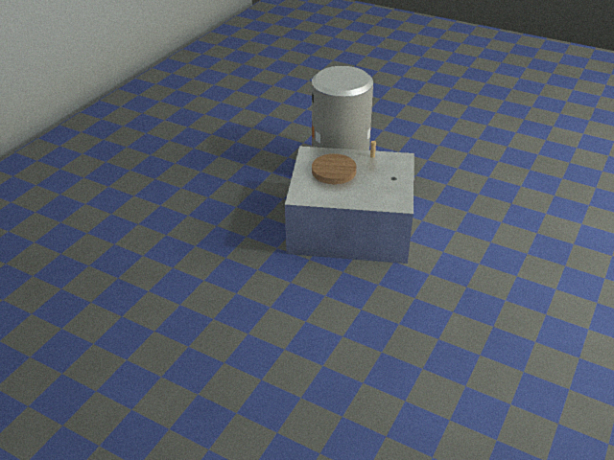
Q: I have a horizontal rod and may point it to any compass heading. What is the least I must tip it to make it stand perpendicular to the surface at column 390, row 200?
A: around 90°
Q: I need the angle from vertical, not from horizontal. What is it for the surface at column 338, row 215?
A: around 0°
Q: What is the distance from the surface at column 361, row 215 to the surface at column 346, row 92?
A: around 14.1 centimeters
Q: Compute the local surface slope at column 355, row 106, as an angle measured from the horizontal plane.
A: around 90°
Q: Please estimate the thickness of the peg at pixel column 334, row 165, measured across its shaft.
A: around 4.5 centimeters
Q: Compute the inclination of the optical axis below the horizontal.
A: around 39°
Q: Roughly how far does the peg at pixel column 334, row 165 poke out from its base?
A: around 0.7 centimeters
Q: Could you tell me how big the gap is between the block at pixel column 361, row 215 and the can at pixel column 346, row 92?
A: around 1.5 centimeters
